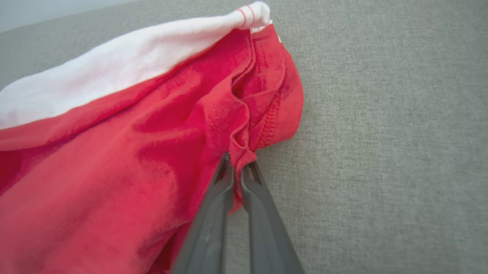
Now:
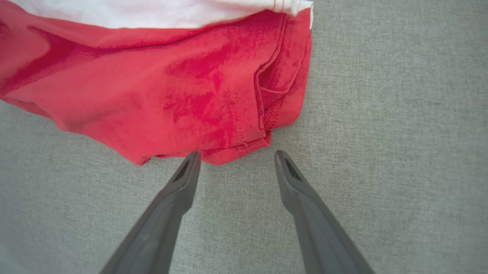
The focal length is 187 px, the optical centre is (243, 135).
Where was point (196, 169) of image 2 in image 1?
moved
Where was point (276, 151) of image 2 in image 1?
moved
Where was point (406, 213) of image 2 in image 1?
out of view
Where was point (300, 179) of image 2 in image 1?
on the gripper
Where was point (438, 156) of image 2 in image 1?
out of view
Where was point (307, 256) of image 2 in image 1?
on the gripper
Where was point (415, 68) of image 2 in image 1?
out of view
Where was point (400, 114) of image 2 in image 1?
out of view
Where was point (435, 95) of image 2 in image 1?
out of view
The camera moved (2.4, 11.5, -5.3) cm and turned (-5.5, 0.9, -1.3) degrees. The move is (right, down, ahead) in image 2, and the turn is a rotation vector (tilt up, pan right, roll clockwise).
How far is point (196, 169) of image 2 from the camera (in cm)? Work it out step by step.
Same point in image 1: it moved, so can't triangulate
Depth ≈ 9.7 cm
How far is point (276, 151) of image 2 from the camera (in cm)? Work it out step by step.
Same point in image 1: it moved, so can't triangulate
Depth ≈ 10.5 cm
